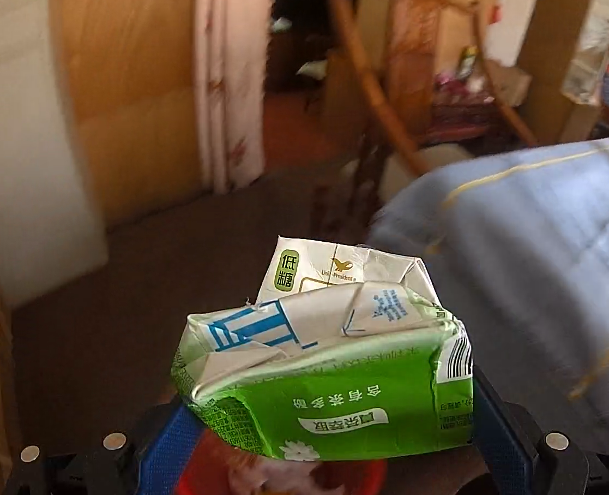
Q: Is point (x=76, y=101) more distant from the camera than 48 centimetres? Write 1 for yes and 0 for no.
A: 1
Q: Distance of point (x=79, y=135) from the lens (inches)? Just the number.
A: 43.1
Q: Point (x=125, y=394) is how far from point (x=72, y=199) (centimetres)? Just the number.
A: 64.2
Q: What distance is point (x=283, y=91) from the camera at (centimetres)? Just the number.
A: 305.4
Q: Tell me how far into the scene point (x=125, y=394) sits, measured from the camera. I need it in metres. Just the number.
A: 0.787
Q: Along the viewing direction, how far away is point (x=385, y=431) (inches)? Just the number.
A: 3.3
